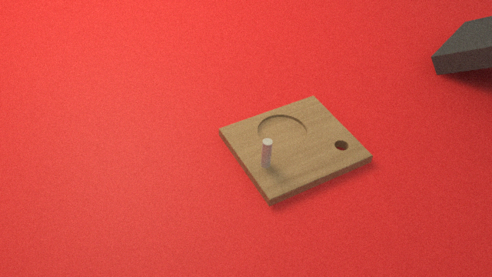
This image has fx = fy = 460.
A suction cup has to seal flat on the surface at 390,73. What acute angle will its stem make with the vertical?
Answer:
0 deg
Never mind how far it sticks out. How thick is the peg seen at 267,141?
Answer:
8 mm
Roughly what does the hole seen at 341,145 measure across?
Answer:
13 mm
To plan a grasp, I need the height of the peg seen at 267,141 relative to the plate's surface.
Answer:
28 mm
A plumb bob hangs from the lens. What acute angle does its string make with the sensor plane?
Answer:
45 deg
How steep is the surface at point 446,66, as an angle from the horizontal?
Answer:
90 deg
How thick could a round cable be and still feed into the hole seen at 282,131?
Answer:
46 mm
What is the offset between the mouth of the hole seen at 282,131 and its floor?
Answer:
3 mm
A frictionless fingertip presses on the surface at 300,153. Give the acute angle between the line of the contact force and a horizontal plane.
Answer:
90 deg
